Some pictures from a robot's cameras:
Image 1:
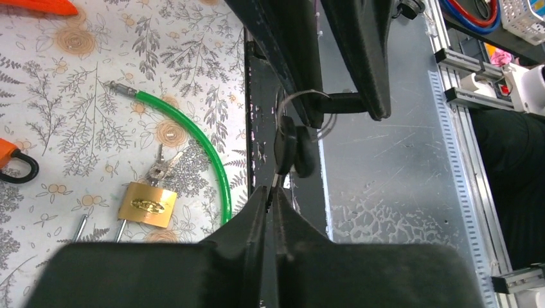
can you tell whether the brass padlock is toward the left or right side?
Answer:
Left.
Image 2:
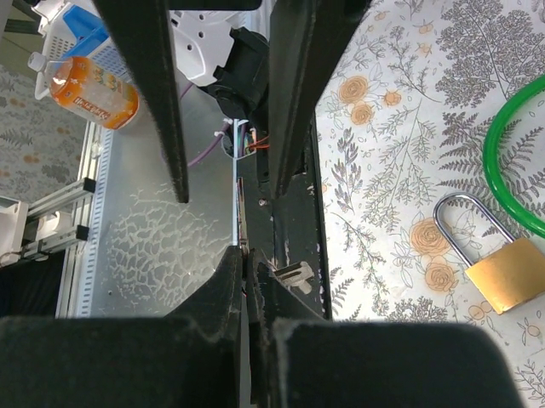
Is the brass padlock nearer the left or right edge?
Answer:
Right.
